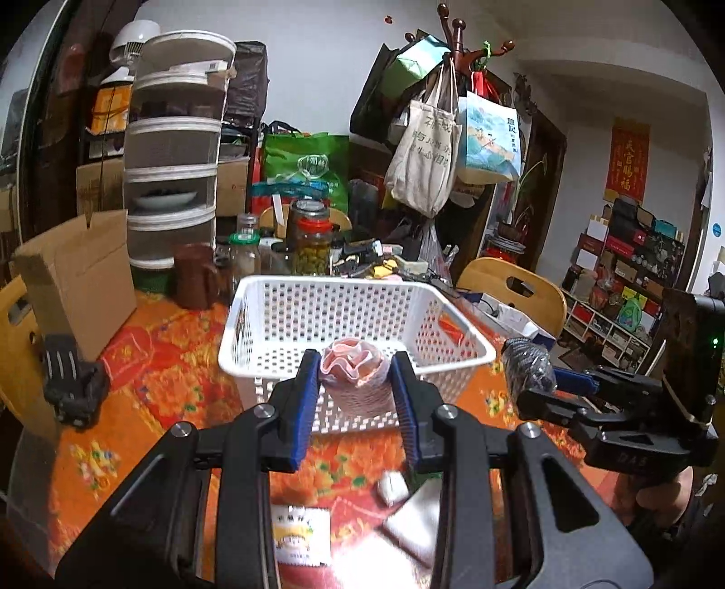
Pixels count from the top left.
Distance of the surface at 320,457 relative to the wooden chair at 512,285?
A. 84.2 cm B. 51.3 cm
A
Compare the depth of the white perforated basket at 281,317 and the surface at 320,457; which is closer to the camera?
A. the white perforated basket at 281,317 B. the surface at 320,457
B
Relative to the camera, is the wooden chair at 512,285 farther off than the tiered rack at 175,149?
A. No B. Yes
B
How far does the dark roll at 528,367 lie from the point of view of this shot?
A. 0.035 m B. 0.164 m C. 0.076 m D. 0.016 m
B
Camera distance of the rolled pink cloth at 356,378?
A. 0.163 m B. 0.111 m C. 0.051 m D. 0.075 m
B
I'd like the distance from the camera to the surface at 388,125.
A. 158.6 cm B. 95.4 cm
B
